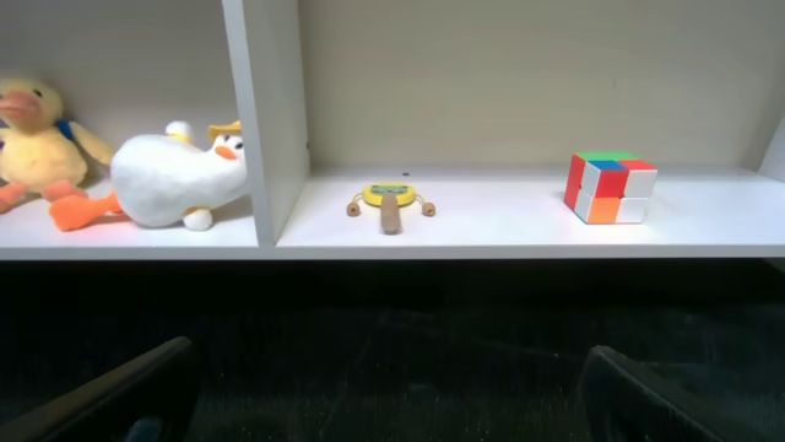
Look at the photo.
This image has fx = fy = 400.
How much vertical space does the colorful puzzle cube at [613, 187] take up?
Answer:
52mm.
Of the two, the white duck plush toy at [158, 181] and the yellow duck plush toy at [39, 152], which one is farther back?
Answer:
The yellow duck plush toy.
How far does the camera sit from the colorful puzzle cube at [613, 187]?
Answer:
335mm.
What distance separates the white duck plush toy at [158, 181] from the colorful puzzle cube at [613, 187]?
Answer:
377mm.
